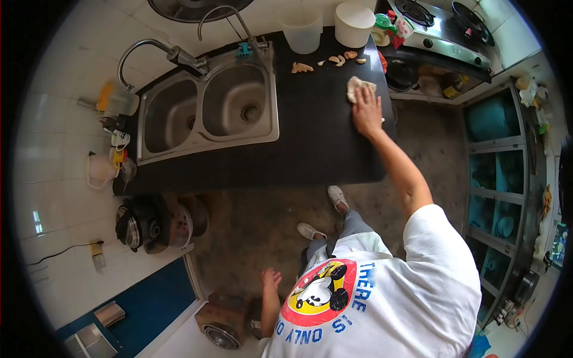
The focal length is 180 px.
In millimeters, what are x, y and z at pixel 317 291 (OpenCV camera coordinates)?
(41, 183, 266)

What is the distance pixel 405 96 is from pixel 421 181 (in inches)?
45.41

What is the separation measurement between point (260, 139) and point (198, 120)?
0.281m

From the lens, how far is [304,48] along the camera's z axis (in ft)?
1.603

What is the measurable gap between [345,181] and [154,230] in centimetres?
98.2

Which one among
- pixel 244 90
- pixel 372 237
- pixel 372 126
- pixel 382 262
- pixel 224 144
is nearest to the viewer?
pixel 382 262

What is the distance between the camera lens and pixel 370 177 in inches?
22.71

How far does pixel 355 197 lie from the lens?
127.6 cm

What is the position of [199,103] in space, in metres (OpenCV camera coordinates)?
(-0.359, -0.301, 0.588)

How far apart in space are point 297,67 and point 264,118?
0.197 metres

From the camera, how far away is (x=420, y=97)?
41.58 inches

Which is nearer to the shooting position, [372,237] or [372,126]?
[372,126]

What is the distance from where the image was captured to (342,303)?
0.694 ft

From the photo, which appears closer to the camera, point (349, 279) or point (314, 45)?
point (349, 279)

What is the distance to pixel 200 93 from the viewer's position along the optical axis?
0.582 meters

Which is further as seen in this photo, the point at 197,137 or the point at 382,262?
the point at 197,137

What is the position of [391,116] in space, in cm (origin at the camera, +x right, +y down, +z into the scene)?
(30.4, -20.3, 48.1)

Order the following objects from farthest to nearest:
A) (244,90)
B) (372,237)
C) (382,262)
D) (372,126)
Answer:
(244,90) → (372,237) → (372,126) → (382,262)

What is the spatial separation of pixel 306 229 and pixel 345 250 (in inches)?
34.28

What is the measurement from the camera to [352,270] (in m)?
0.244

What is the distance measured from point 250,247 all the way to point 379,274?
1.345m

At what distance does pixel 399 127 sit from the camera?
121.4 cm

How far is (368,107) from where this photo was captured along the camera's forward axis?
45.1 cm
